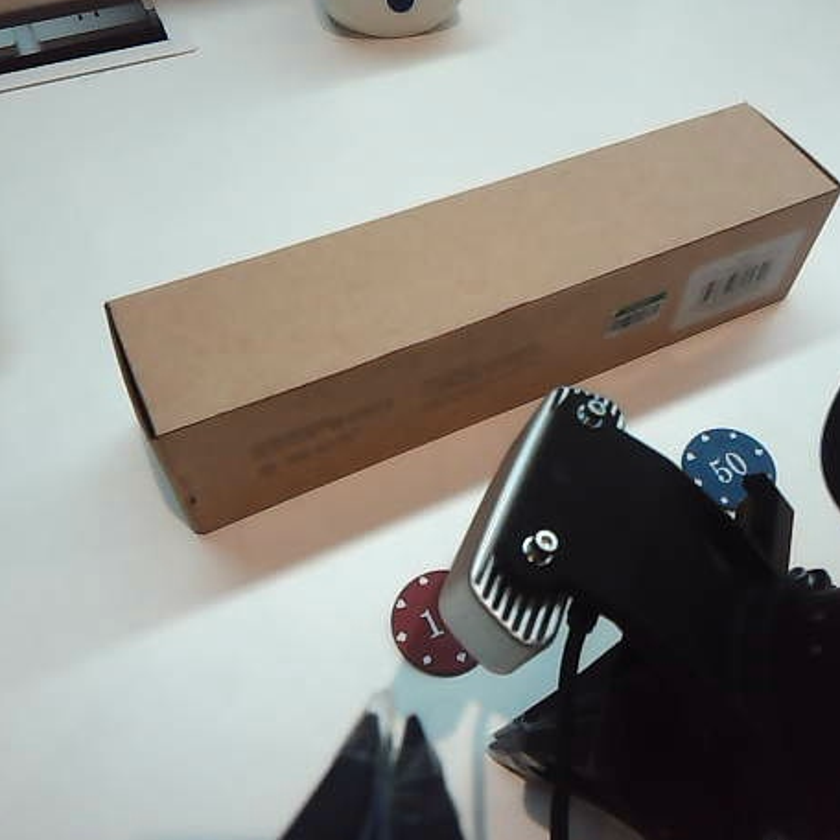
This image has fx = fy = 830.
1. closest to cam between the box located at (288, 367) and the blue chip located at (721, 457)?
The box.
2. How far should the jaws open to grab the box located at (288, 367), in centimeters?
9.0 centimeters.
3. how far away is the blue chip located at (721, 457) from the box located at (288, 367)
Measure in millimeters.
184 millimeters.
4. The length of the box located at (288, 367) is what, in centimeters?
28.7 centimeters.
